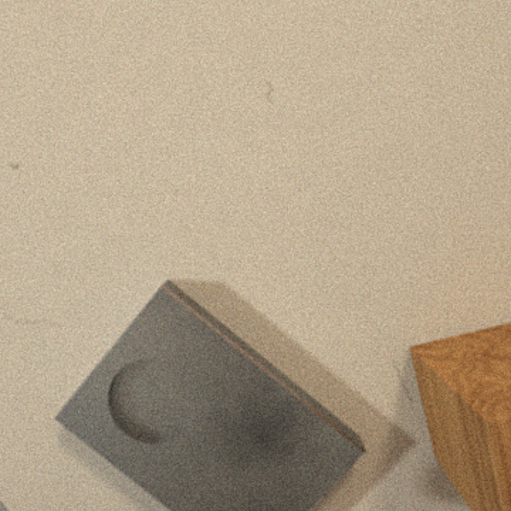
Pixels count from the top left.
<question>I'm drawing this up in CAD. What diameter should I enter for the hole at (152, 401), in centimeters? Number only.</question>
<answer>2.2</answer>
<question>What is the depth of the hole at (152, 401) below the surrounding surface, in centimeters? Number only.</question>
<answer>0.3</answer>
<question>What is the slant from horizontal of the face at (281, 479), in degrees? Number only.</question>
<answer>0</answer>
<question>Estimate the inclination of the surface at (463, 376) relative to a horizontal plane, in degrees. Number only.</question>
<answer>90</answer>
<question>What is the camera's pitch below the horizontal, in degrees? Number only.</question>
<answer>84</answer>
